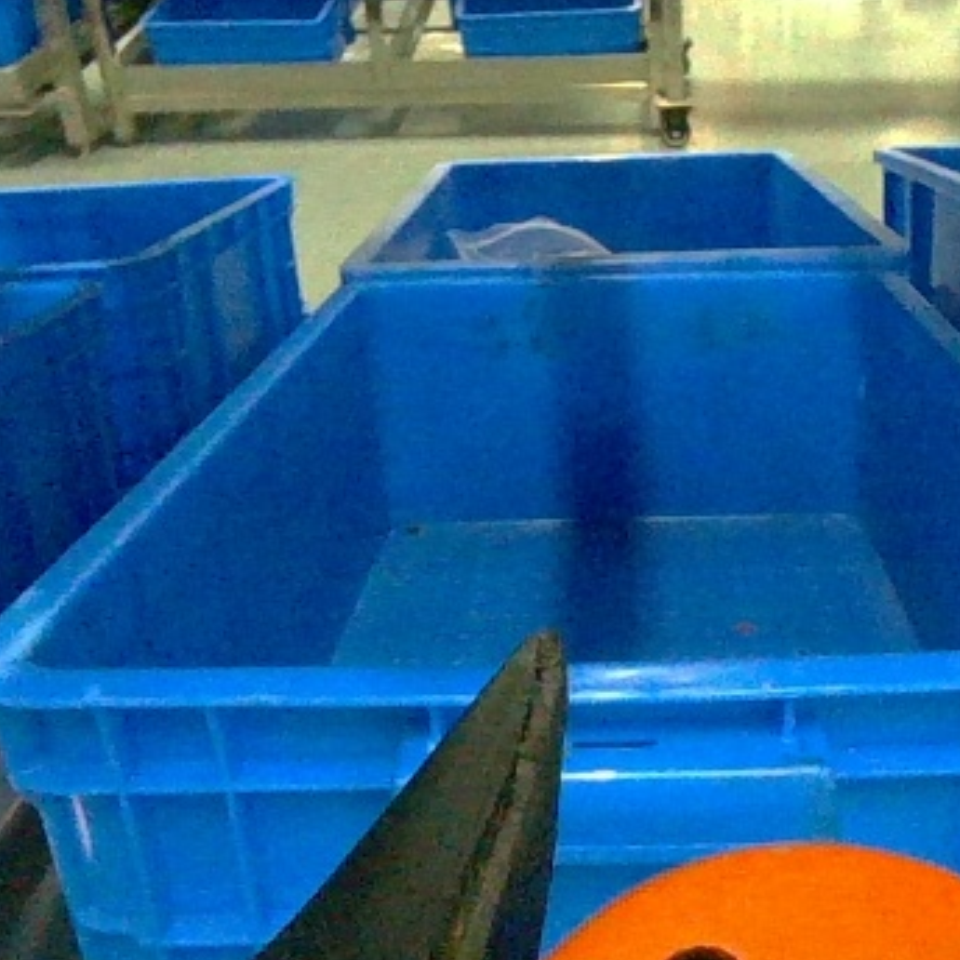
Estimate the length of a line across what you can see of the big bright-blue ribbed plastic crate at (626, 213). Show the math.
Physical size ≈ 35.6 cm
Opposite edges: (388, 218), (859, 210)
Size in pixels = √((859 − 388)² + (218 − 210)²) = 471 px
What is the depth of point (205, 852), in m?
0.291
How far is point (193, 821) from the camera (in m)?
0.287
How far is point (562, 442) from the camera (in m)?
0.701
